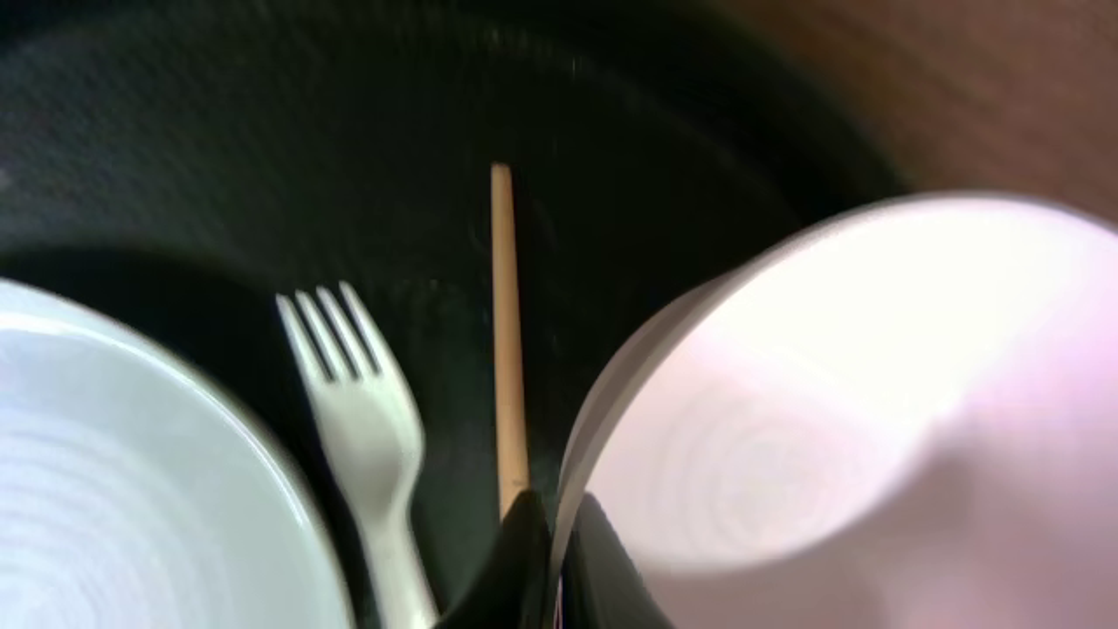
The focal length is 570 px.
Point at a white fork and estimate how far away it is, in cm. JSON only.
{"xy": [367, 418], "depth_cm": 14.1}
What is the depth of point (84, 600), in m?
0.147
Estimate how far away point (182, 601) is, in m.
0.148
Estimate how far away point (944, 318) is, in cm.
11.0
